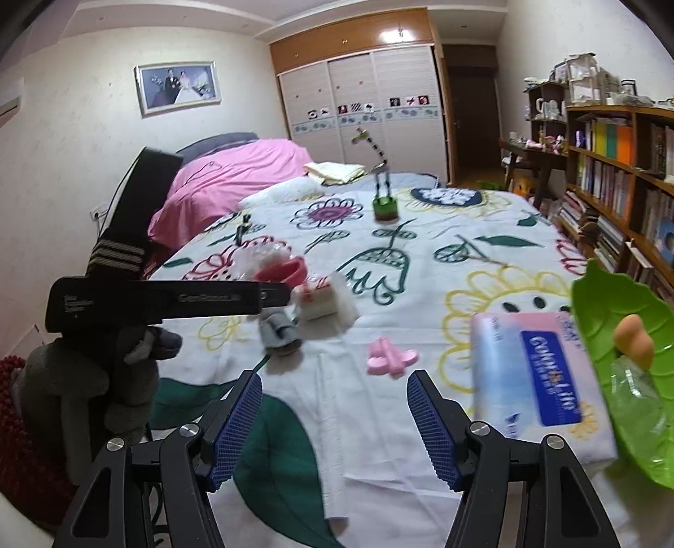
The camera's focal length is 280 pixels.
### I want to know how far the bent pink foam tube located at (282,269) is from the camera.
roughly 33.2 centimeters

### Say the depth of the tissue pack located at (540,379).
roughly 11.8 centimeters

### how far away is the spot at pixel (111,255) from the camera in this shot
roughly 10.5 centimeters

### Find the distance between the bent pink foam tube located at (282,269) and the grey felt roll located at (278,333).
roughly 10.7 centimeters

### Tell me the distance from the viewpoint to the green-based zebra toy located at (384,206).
roughly 46.3 centimeters

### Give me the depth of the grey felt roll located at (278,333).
roughly 24.3 centimeters

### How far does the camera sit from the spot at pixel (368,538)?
roughly 10.2 centimeters

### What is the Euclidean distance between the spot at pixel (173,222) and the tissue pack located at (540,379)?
roughly 184.9 centimeters

